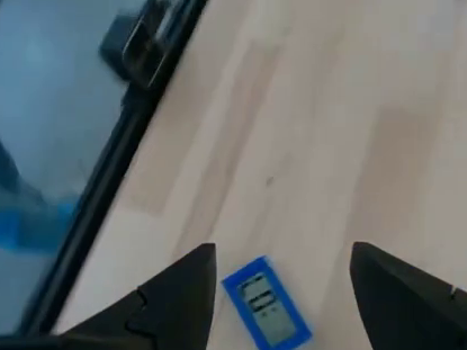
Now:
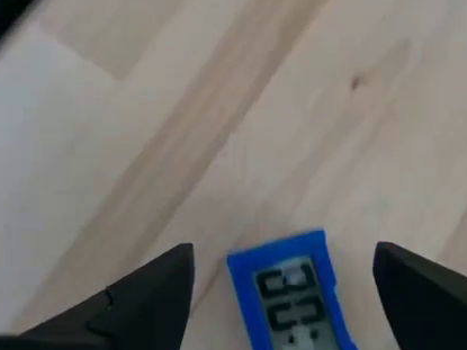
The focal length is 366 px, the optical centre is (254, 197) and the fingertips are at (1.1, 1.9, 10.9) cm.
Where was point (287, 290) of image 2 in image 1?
[255, 291]
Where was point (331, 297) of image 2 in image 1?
[276, 288]
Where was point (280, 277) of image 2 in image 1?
[251, 285]
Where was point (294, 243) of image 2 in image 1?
[254, 265]
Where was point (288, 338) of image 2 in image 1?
[262, 314]
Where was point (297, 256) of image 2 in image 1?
[257, 272]
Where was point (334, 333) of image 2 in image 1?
[283, 306]
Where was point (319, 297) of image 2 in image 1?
[271, 290]
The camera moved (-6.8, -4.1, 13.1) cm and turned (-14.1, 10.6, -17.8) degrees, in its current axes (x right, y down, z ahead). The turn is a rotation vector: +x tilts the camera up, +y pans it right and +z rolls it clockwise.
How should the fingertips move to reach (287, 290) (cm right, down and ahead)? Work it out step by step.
In image 1: (255, 291)
Lens distortion: small
With the camera's turn undone = (255, 291) rotated by (14.1, -10.6, 17.8) degrees = (173, 187)
Shift in x = 173 − 287 = -114 px
Pixels from centre = 173 − 254 = -81 px
Depth = (focal length × move right − pixels from centre × move ahead) ÷ shift = (366 × (-6.8) − (-81) × 13.1) ÷ (-114) = (-2488.8 − (-1061.1)) ÷ (-114) = -1427.7 ÷ (-114) = 12.5 cm
Right of the camera = (x − centre x) × depth ÷ focal length = (287 − 254) × 12.5 ÷ 366 = 1.1 cm
Down from the camera = (y − centre y) × depth ÷ focal length = (290 − 197) × 12.5 ÷ 366 = 3.2 cm
From the fingertips = (right, down, depth) − fingertips = (1.1, 3.2, 12.5) − (1.1, 1.9, 10.9) = (0.0, 1.3, 1.6) cm
Between the fingers? no
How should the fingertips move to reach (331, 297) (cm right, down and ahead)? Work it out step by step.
In image 1: (276, 288)
Lens distortion: small
With the camera's turn undone = (276, 288) rotated by (14.1, -10.6, 17.8) degrees = (194, 190)
Shift in x = 194 − 331 = -137 px
Pixels from centre = 194 − 254 = -60 px
Depth = (focal length × move right − pixels from centre × move ahead) ÷ shift = (366 × (-6.8) − (-60) × 13.1) ÷ (-137) = (-2488.8 − (-786)) ÷ (-137) = -1702.8 ÷ (-137) = 12.4 cm
Right of the camera = (x − centre x) × depth ÷ focal length = (331 − 254) × 12.4 ÷ 366 = 2.6 cm
Down from the camera = (y − centre y) × depth ÷ focal length = (297 − 197) × 12.4 ÷ 366 = 3.4 cm
From the fingertips = (right, down, depth) − fingertips = (2.6, 3.4, 12.4) − (1.1, 1.9, 10.9) = (1.5, 1.5, 1.5) cm
Between the fingers? no
